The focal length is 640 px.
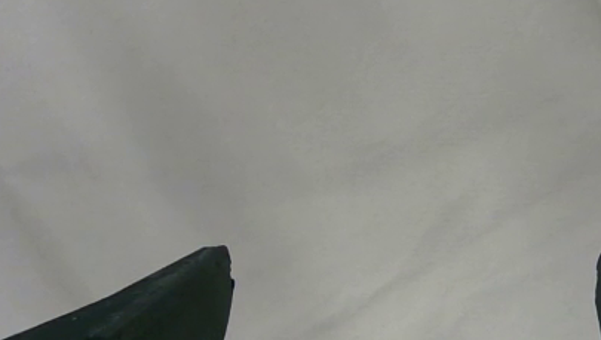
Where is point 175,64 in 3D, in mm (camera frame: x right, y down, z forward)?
(-58, -50, 325)

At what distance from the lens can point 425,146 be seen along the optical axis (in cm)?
31.3

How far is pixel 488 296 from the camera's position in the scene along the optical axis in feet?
1.041

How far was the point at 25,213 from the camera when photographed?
0.342 metres

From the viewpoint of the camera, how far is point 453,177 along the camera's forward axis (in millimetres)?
313

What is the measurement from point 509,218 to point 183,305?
22.5 centimetres

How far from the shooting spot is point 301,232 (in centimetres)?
32.6

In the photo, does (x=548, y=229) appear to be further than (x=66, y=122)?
No

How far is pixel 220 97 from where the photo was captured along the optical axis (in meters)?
0.324

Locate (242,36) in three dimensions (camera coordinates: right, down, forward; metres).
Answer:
(-0.026, -0.064, 0.319)

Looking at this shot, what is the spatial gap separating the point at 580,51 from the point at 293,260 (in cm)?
17.7

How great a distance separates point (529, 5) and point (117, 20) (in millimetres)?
197

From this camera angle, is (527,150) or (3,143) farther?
(3,143)

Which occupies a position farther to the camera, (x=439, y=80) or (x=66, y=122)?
(x=66, y=122)

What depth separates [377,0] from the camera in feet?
1.013

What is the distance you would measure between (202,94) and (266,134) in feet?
0.117

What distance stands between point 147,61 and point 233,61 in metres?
0.041

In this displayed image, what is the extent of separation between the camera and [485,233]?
1.030 feet

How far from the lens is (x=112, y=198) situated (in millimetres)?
336

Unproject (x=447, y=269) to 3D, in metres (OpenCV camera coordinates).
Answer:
(0.075, 0.051, 0.319)

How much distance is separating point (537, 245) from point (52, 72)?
252 millimetres
